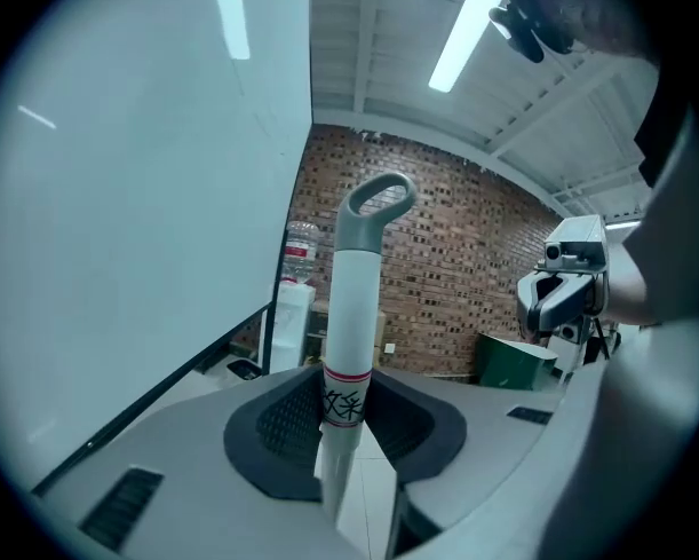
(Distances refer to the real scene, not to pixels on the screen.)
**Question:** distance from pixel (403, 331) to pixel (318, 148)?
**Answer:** 1.91 metres

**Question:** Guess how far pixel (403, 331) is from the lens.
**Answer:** 1.58 metres

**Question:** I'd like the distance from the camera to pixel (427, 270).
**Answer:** 1.54 metres

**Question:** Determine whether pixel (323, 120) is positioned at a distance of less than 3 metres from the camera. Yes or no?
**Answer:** yes

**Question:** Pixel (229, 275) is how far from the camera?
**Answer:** 0.28 metres

